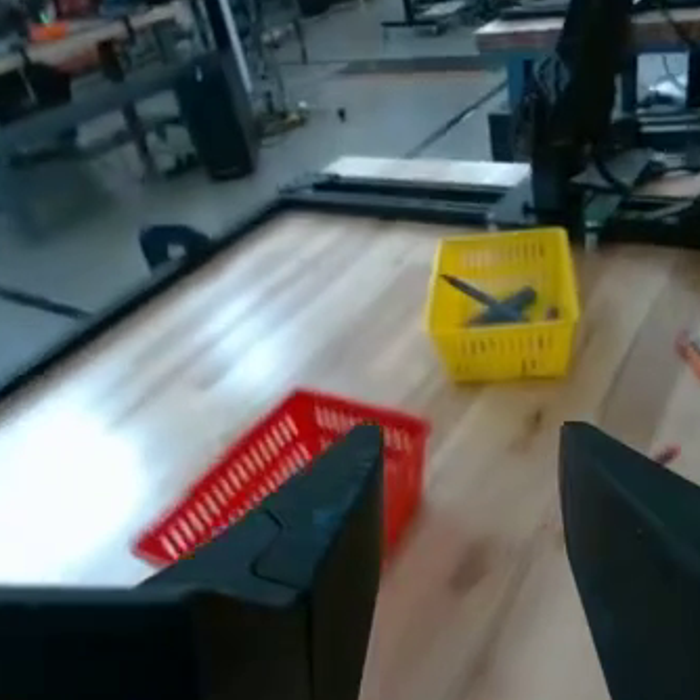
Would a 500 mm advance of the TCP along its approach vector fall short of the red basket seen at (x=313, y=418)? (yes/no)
no

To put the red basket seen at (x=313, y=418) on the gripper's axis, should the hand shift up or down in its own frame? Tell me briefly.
Go down.

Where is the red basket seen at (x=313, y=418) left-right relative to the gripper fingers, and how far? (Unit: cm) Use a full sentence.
With respect to the gripper tips, the lateral displacement of the red basket seen at (x=313, y=418) is 8.3 cm left.

